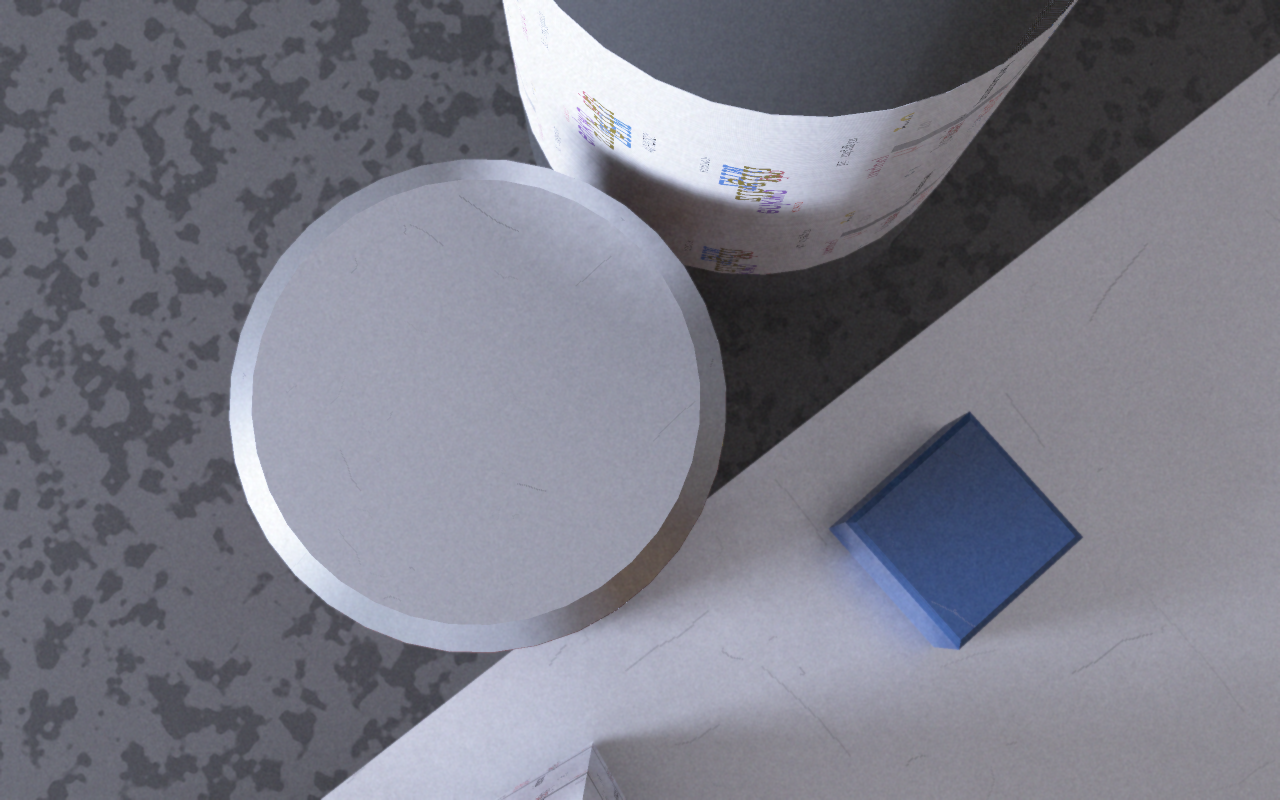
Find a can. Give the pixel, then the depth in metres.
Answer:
(477,405), 0.286 metres

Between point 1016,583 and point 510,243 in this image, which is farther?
point 1016,583

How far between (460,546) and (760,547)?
0.122m

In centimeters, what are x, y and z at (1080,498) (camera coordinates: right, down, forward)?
(9.0, 2.0, 39.6)

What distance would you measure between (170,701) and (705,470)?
154 mm

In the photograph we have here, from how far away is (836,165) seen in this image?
0.900 ft

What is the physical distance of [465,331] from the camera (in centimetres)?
28.7

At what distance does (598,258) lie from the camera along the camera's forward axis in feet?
0.947

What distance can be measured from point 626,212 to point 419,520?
5.5 cm

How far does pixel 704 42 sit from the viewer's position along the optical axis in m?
0.223

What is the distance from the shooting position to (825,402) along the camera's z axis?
398 mm

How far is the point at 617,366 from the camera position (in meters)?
0.287

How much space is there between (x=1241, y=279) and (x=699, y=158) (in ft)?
0.559

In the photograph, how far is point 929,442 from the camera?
1.251 ft

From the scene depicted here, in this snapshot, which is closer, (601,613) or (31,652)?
(601,613)

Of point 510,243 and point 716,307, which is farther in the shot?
point 716,307

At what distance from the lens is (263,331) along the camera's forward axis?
28.7cm

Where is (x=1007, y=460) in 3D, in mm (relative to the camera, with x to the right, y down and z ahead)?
(69, 11, 365)
